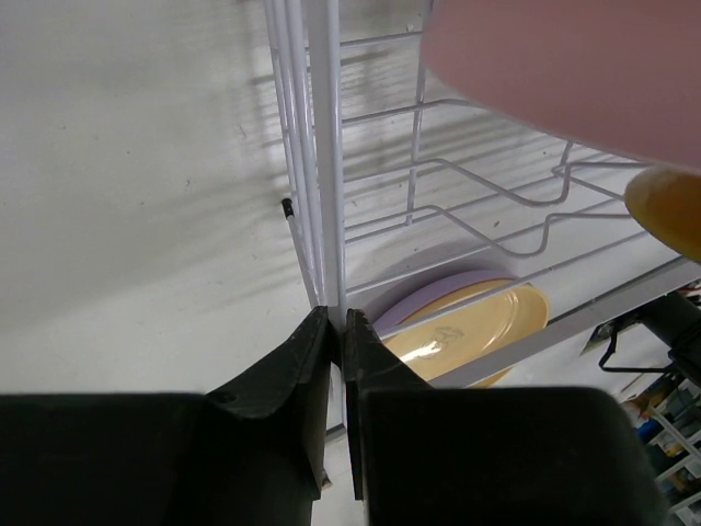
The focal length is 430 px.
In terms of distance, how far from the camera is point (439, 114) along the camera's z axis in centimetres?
23.3

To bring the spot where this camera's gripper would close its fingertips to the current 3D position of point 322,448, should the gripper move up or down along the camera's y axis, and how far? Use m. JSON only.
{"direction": "down", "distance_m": 0.026}

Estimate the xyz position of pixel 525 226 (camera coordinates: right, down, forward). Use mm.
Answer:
(139, -35, 345)

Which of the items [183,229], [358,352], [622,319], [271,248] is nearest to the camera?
[358,352]

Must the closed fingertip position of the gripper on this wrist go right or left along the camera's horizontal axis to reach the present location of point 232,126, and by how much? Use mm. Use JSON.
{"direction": "left", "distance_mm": 48}

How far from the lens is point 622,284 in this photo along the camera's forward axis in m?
0.532

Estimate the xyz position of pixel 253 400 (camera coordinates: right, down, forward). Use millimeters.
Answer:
(-16, 22, 70)

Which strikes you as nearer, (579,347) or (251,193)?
(251,193)

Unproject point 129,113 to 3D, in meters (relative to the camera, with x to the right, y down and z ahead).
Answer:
(-0.088, -0.061, 0.168)

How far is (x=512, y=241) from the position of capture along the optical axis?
1.132 ft

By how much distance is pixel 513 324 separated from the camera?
417 millimetres

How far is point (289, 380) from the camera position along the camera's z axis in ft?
0.272

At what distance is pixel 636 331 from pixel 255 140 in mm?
704

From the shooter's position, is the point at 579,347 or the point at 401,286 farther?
the point at 579,347

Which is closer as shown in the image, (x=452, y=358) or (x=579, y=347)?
(x=452, y=358)

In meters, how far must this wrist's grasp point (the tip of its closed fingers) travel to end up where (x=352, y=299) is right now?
0.161

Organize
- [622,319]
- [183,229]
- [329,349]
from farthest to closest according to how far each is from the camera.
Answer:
[622,319]
[183,229]
[329,349]

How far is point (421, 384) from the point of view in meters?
0.078

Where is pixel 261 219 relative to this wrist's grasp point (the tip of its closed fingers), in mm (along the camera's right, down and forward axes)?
(-44, -43, 80)

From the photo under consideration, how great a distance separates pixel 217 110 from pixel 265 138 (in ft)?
0.084

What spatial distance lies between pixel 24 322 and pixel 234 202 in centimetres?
12.0

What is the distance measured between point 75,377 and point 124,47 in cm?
19.0

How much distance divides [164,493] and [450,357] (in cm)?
41.3

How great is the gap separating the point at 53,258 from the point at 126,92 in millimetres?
87

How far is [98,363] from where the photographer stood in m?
0.249

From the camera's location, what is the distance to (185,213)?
207mm

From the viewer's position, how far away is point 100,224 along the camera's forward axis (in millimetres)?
193
